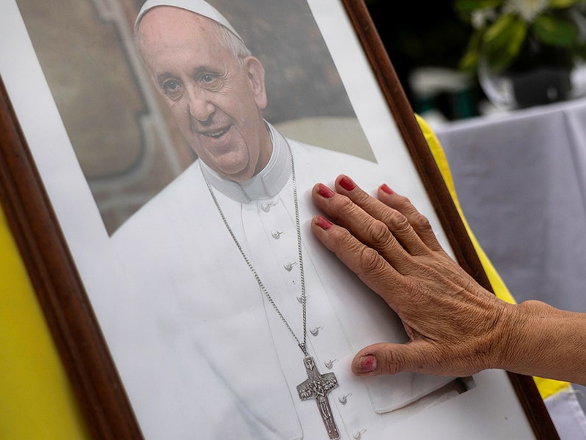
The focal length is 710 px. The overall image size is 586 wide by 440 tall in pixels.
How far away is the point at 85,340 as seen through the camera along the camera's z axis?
561 mm

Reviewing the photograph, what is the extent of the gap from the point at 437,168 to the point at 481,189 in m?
0.57

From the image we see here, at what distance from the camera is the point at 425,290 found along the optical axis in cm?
74

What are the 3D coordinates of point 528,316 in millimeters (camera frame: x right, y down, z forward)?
(257, 106, 779)

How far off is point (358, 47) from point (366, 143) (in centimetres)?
13

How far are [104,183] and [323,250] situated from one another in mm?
236

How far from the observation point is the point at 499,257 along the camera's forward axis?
1.39 meters

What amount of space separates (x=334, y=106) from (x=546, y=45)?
93 centimetres

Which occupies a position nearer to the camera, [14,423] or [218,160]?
[14,423]

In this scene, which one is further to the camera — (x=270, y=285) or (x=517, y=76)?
(x=517, y=76)

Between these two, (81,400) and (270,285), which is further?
(270,285)

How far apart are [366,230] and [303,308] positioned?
111 millimetres

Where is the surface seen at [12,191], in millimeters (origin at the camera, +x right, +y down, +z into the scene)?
(-226, -23, 574)

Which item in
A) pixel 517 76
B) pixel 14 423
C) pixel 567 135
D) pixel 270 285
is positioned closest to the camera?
pixel 14 423

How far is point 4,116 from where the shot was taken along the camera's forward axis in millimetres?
577

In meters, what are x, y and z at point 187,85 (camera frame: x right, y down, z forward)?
(-0.10, -0.13, 0.71)

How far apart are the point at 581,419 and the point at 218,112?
658 mm

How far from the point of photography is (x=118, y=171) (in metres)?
0.63

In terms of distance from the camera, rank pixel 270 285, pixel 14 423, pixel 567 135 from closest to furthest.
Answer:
pixel 14 423 < pixel 270 285 < pixel 567 135

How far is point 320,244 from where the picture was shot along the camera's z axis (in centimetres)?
74

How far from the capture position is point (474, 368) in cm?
75

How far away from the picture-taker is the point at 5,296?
58 cm

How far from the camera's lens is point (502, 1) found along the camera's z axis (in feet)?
5.20
